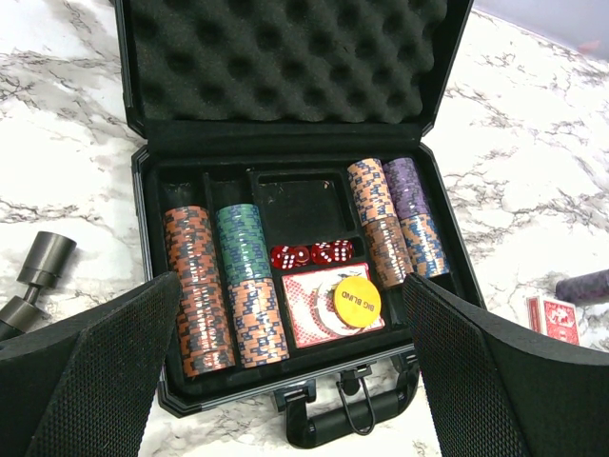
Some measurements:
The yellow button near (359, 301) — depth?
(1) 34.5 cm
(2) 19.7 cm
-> 1
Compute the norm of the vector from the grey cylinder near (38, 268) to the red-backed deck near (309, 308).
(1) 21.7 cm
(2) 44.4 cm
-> 1
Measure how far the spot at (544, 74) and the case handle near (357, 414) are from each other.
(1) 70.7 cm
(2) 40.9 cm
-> 1
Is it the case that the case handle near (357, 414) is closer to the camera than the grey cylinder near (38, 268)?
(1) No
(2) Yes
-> 1
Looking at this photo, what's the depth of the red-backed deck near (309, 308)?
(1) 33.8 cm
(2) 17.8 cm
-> 1
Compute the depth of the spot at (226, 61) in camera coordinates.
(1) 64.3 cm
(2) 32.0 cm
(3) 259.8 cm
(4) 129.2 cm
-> 2
